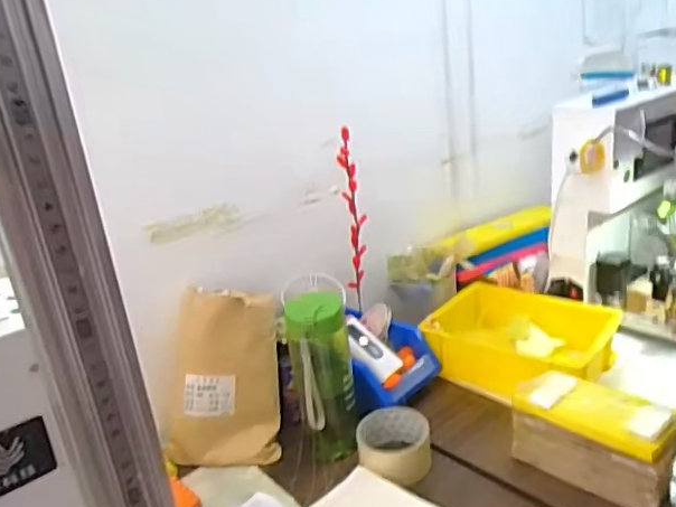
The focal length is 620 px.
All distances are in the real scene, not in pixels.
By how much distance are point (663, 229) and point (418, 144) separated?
39.9cm

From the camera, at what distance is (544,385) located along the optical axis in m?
0.67

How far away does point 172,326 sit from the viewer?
32.08 inches

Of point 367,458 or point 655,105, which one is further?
point 655,105

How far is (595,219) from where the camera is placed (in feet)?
3.04

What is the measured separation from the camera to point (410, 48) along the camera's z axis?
0.96 meters

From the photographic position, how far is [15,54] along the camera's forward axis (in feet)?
0.87

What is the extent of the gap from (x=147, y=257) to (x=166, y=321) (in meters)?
0.09

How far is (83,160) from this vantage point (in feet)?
0.96

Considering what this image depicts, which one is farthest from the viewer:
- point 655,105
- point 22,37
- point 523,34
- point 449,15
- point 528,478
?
point 523,34

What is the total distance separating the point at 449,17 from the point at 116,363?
0.87m

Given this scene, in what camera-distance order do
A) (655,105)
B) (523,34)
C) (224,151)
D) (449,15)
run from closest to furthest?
1. (224,151)
2. (655,105)
3. (449,15)
4. (523,34)

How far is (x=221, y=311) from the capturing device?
74.6 centimetres

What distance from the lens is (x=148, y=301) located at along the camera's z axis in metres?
0.78

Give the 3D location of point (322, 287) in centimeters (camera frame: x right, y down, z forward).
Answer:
(-1.9, 4.8, 89.1)

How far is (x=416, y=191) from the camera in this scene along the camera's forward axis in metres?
1.01

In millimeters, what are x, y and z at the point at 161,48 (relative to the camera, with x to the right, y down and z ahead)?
(-193, -227, 718)

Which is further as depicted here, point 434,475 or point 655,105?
point 655,105

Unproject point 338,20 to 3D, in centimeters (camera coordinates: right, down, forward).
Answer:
(0.3, -32.2, 86.9)

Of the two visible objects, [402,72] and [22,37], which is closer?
[22,37]

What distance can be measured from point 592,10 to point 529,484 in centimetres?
105.9

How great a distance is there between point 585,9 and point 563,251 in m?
0.64

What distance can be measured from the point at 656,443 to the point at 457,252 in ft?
1.41
